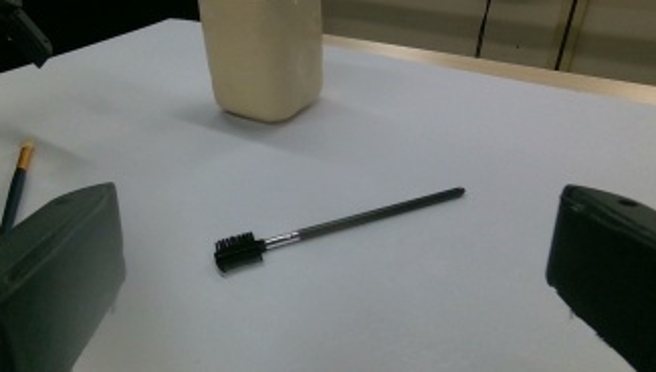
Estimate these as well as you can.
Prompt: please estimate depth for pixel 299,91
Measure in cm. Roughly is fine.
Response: Looks like 37cm.

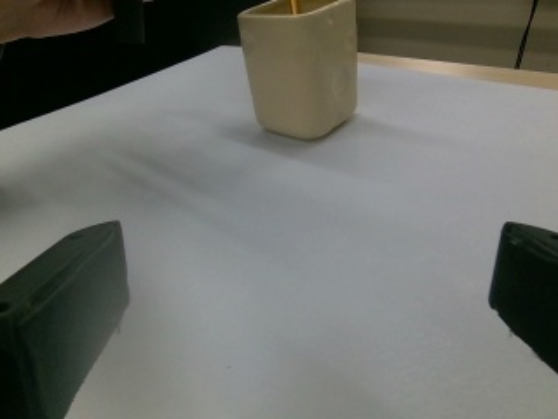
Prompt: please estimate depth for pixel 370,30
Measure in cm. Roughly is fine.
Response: Looks like 153cm.

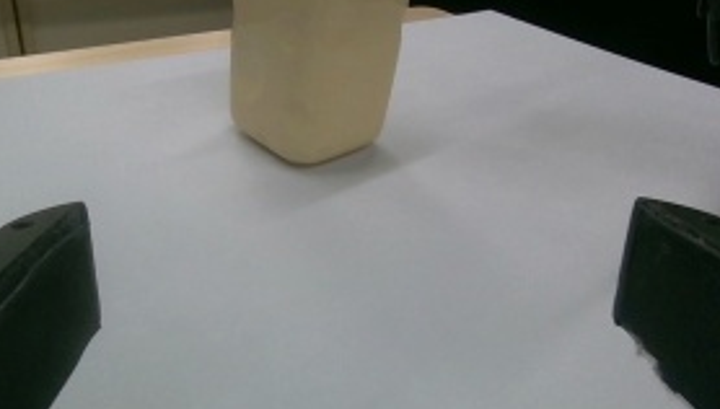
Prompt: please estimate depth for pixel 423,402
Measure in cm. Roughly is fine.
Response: Looks like 22cm.

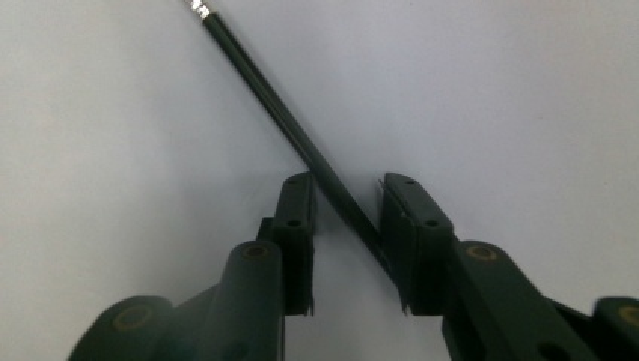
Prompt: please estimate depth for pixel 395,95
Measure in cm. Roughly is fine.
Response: Looks like 10cm.

